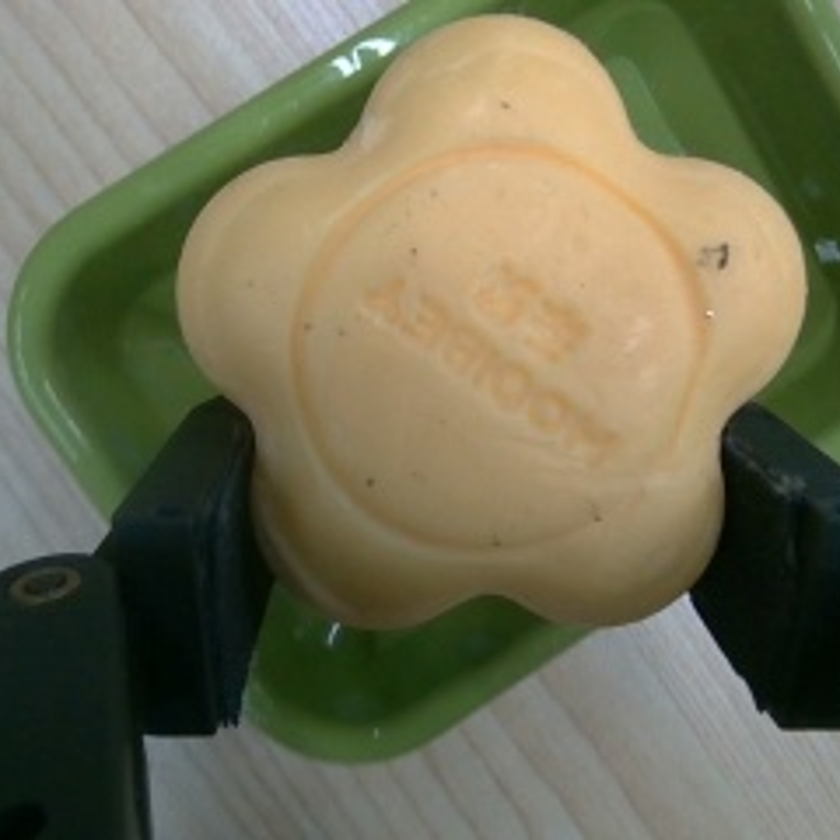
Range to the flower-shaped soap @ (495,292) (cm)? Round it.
6 cm.
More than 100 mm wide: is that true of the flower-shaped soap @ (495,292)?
No.
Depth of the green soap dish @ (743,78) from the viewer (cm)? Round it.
11 cm.
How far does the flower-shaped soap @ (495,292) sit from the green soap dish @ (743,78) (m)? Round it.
0.07 m.
